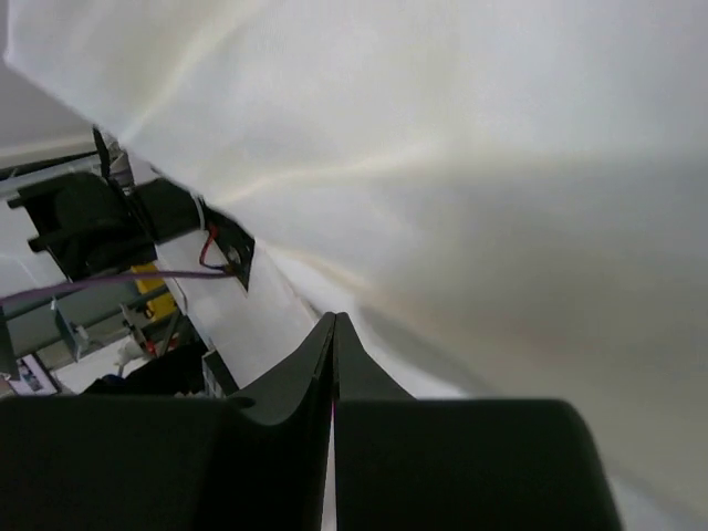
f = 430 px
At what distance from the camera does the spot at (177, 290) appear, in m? ~0.89 m
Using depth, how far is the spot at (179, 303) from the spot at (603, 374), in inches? ~36 in
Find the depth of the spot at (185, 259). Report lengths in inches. ~26 in
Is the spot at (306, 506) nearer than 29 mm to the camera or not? Nope
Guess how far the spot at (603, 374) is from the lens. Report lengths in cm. ~15 cm
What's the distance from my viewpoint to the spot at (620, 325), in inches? ~5 in
